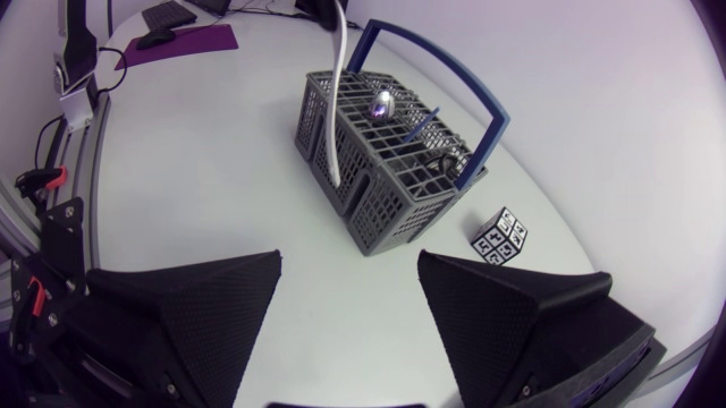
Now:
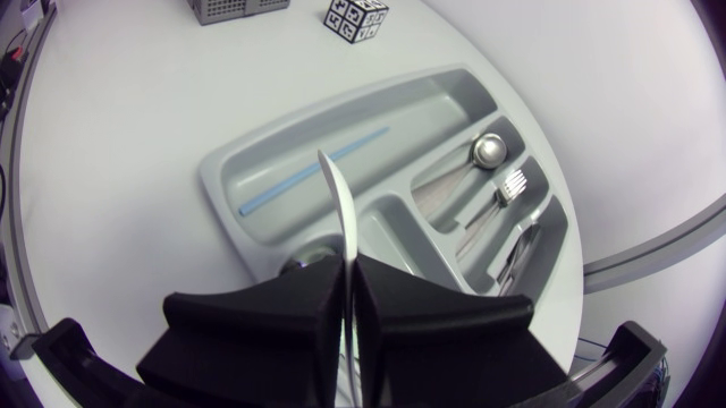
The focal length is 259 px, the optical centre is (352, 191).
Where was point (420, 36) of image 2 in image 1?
[528, 227]
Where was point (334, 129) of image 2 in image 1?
hidden
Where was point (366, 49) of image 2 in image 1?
hidden
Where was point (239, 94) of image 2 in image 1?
[432, 362]
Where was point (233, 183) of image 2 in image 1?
out of view
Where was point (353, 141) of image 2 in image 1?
hidden
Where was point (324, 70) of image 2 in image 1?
hidden
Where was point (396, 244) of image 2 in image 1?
out of view
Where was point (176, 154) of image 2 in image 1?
out of view
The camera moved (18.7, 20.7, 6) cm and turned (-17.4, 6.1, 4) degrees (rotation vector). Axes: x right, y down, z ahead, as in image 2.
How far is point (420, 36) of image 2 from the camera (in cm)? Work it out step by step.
Match in image 1: (528, 227)
Lens distortion: too large to triangulate
Estimated depth ≈ 42.0 cm
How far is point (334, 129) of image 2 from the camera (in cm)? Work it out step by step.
Match in image 1: hidden, so can't triangulate
Estimated depth ≈ 23.8 cm
